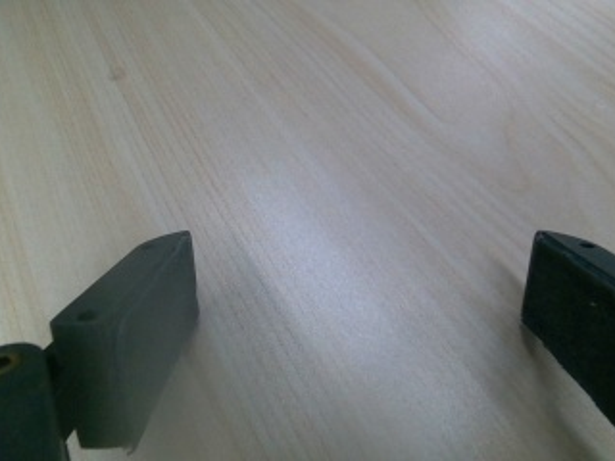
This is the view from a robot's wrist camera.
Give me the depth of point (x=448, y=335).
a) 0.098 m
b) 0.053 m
a
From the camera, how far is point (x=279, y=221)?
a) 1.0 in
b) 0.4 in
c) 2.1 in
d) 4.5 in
d
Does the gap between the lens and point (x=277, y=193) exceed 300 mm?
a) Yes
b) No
b
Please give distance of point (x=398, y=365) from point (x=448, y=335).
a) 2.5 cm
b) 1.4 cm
b
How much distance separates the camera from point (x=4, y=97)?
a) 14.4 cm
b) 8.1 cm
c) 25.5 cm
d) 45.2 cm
a
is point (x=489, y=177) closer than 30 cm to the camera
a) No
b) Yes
b
